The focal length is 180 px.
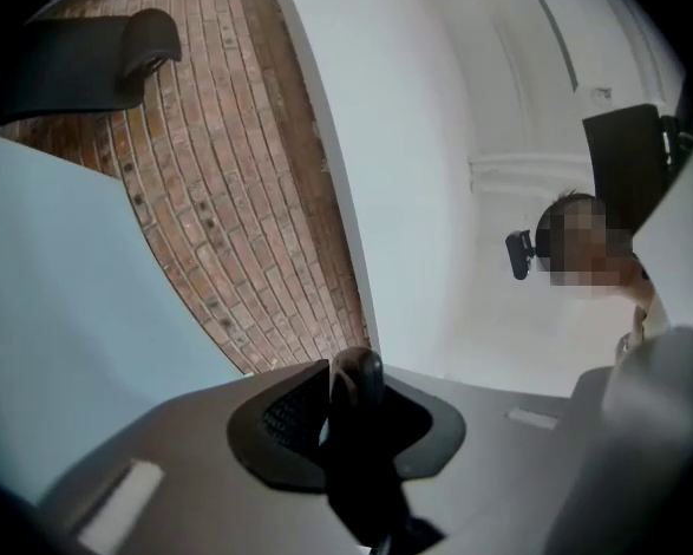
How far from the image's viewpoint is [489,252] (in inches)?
61.28

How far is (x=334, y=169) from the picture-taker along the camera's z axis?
1.952 ft

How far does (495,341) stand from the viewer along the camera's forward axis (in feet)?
5.84

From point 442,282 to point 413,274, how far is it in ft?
1.52

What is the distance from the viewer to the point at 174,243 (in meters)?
0.41

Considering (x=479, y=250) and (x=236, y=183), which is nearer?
(x=236, y=183)

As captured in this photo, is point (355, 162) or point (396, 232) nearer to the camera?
point (355, 162)

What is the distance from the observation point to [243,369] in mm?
661

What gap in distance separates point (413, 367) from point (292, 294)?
131.9 centimetres

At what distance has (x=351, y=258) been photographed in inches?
31.77

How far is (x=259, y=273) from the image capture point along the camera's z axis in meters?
0.61

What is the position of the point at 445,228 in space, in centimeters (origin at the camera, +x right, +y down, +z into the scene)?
(66.7, -32.8, 109.8)

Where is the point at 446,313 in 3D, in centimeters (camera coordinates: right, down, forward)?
(93.8, 33.7, 154.0)

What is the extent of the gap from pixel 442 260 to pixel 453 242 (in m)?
0.22

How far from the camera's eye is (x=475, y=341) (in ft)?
6.39

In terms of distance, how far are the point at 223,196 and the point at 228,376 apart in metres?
0.62

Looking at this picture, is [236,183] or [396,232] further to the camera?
[396,232]
